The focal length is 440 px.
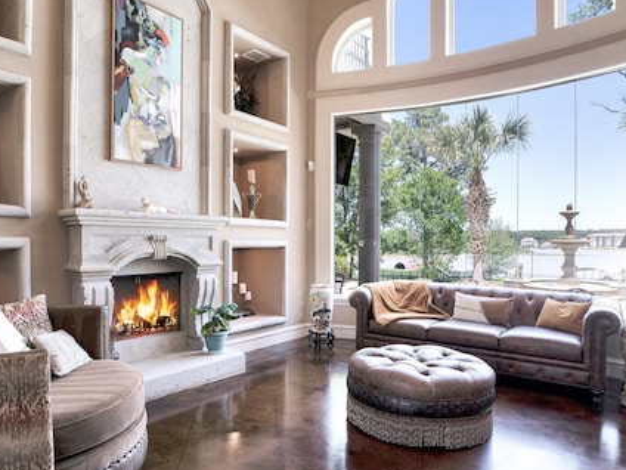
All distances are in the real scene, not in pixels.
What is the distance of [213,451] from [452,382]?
1.58m

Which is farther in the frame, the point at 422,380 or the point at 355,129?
the point at 355,129

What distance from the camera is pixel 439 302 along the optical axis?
5.26 m

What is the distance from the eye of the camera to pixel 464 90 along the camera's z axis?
5.53 m

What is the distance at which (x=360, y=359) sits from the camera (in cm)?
323

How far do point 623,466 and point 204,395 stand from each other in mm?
2946

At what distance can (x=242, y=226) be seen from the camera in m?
5.31

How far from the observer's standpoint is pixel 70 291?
3560 millimetres

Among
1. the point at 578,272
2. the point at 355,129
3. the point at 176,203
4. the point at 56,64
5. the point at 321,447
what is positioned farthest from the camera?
the point at 355,129

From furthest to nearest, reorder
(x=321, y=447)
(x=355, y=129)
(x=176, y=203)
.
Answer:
(x=355, y=129) → (x=176, y=203) → (x=321, y=447)

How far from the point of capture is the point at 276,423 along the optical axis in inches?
124

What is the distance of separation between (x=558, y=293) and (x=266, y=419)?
324 centimetres

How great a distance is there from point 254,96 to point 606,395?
17.2ft

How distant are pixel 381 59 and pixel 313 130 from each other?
127cm

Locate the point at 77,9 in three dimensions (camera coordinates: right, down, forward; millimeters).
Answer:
(-1978, -1879, 3633)

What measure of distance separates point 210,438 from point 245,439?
24cm

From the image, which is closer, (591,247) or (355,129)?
(591,247)

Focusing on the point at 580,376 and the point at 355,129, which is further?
the point at 355,129

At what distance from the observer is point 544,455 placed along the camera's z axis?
2785 millimetres

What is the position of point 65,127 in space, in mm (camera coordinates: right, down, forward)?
(-2046, -879, 3539)

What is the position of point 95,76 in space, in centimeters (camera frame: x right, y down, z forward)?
(-192, -139, 381)

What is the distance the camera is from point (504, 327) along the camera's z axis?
461 cm

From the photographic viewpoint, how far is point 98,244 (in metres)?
3.60
